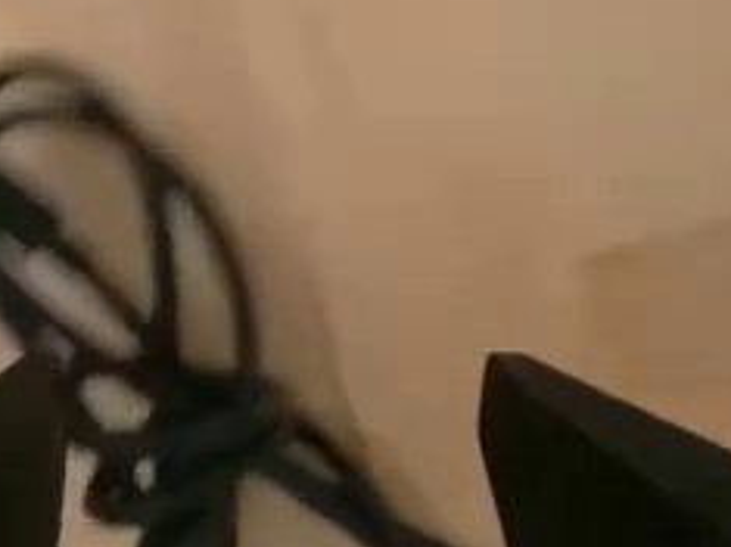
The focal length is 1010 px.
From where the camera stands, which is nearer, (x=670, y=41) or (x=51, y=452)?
(x=51, y=452)

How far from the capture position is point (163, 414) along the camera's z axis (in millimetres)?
184

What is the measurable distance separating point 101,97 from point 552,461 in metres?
0.129

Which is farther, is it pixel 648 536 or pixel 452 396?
pixel 452 396

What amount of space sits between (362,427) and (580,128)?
0.067 meters

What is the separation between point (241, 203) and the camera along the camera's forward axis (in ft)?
0.631

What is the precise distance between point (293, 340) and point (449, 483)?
3.9 cm

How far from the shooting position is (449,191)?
0.622 ft

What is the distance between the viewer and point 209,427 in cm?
18.1

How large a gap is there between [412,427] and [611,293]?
0.141 feet

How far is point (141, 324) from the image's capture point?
188 millimetres

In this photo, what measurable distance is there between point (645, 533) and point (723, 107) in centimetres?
12.2

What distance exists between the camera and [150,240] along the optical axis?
0.631 feet

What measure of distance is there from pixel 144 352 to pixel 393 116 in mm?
64

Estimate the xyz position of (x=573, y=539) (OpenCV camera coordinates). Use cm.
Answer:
(1.7, 2.3, 9.1)

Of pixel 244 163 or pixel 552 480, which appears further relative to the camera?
pixel 244 163

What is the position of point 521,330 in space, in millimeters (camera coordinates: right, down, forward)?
(27, 10, 190)

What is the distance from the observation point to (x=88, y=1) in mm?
192

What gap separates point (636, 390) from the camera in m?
0.189

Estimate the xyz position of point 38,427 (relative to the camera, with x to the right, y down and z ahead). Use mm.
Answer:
(-28, 14, 85)

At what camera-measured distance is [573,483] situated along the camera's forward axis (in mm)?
91
